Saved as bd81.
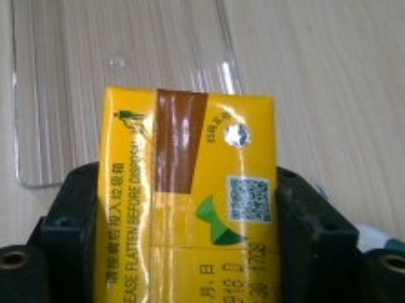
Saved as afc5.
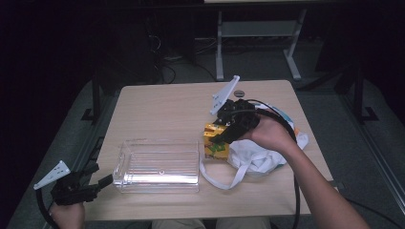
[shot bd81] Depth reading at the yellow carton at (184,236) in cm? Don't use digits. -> Seven centimetres
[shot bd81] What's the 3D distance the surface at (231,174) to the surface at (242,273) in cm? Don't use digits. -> Two centimetres
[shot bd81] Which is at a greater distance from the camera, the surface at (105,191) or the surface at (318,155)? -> The surface at (318,155)
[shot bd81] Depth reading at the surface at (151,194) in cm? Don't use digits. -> Seven centimetres
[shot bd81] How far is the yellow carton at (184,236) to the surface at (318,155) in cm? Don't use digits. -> Thirty-two centimetres
